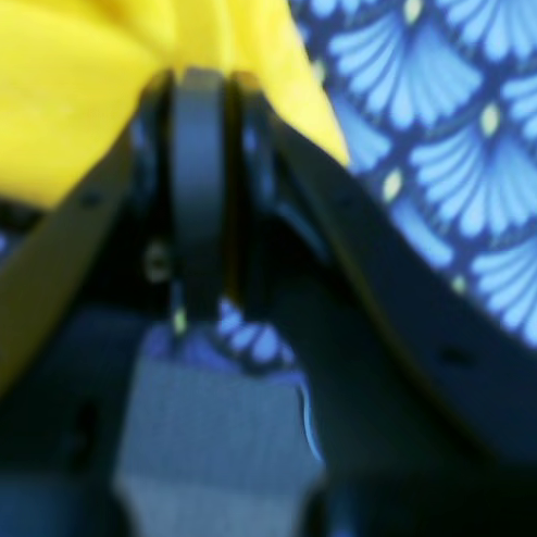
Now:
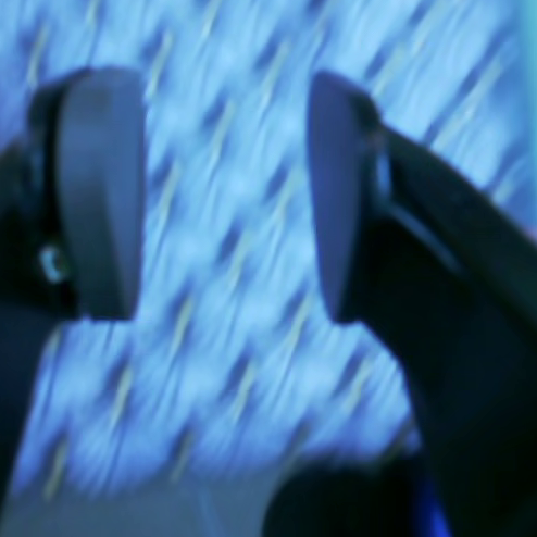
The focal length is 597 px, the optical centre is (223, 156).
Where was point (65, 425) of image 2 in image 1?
hidden
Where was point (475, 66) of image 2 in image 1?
out of view
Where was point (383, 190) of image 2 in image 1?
on the gripper
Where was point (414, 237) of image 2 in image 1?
on the gripper
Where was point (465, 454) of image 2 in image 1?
on the gripper
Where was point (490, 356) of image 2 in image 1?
on the gripper
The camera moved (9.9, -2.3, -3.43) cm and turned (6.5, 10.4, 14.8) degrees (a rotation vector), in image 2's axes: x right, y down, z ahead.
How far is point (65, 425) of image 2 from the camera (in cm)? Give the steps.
Match in image 1: hidden, so can't triangulate
Depth ≈ 17.8 cm
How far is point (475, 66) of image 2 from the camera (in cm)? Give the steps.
Match in image 1: out of view, so can't triangulate
Depth ≈ 21.1 cm
